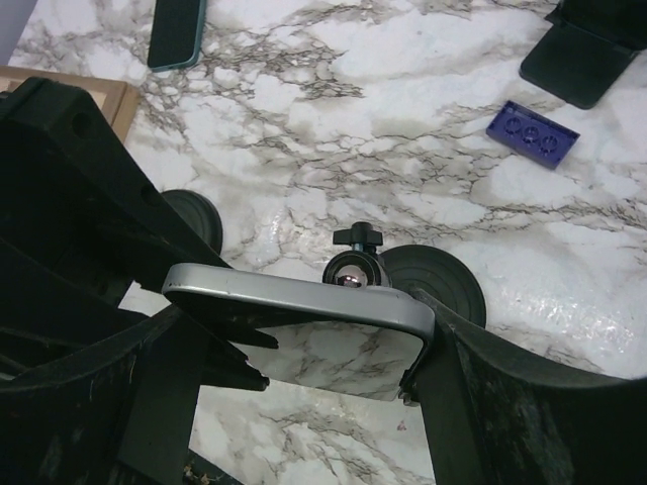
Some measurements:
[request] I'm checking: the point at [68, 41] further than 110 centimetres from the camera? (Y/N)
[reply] N
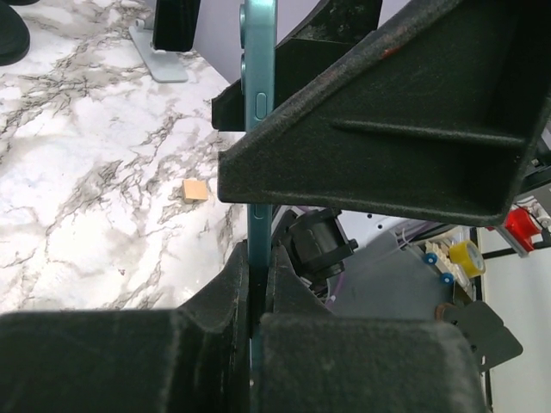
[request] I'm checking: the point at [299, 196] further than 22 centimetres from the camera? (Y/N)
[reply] N
